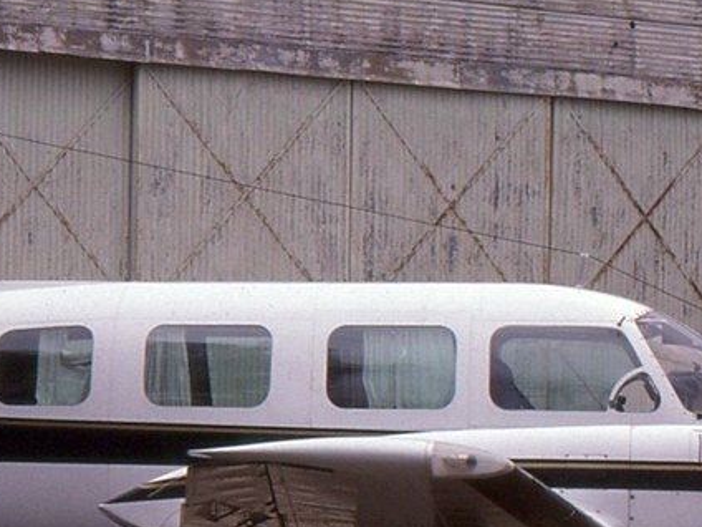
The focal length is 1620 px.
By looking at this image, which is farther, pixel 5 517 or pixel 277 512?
pixel 5 517

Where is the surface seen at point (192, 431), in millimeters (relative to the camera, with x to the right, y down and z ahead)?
(-1005, 1067, 10231)

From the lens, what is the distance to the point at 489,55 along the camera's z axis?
2414cm

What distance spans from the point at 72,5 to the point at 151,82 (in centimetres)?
152

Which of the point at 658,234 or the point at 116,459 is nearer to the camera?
the point at 116,459

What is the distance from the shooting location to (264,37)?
2299 centimetres

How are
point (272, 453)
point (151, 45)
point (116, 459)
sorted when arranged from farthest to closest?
point (151, 45) > point (116, 459) > point (272, 453)

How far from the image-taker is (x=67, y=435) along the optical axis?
404 inches

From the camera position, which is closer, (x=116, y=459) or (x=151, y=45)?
(x=116, y=459)

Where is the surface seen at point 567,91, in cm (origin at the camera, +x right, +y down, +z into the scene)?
(310, -247, 2394)

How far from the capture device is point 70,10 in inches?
871

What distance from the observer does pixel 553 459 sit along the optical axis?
8997mm

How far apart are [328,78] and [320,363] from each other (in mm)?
12960

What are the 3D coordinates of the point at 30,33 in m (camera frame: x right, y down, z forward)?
(-4.28, -3.06, 21.57)

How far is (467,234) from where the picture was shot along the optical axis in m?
23.1

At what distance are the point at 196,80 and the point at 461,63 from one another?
3.89 meters

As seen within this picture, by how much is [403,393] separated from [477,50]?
1459 centimetres

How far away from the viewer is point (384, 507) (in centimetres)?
826

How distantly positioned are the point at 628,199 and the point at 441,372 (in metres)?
14.5

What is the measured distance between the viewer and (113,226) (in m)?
21.8

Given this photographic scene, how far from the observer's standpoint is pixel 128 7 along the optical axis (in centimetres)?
2241

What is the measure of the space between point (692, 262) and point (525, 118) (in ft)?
10.7

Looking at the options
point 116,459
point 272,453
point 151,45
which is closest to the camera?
point 272,453
